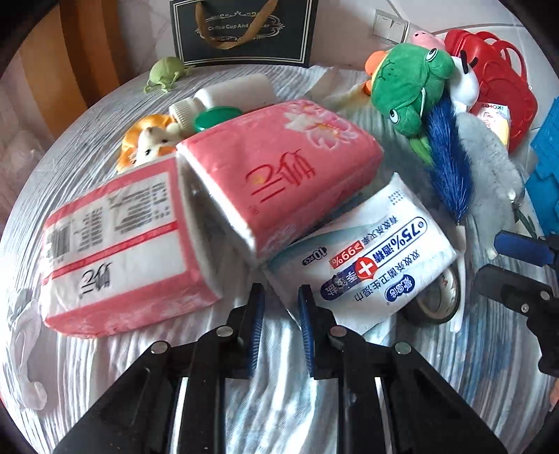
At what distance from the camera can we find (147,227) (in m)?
0.090

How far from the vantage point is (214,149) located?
111 mm

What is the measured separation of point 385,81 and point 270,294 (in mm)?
262

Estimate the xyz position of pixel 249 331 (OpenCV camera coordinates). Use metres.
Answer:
(-0.011, 0.037, 0.079)

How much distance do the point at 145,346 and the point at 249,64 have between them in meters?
0.463

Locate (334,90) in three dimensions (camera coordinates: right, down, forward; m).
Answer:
(0.085, -0.222, 0.263)

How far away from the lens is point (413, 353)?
59 millimetres

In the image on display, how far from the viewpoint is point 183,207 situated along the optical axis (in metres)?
0.096

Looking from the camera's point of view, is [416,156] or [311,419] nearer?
[311,419]

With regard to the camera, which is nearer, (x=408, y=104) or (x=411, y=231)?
(x=411, y=231)

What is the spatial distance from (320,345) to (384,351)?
25mm

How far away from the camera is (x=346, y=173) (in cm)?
11.9

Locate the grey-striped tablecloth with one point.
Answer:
(104, 366)

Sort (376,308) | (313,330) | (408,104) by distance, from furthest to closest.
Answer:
(408,104) → (376,308) → (313,330)

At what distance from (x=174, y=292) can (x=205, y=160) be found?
7.0cm

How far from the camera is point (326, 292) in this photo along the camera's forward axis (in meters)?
0.115

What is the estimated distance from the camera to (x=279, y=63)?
1.049ft

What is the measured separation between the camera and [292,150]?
0.379ft

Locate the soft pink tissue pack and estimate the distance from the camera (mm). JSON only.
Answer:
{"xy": [279, 167], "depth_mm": 108}

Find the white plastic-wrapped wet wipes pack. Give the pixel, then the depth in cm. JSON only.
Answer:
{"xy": [367, 258], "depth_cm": 11.5}
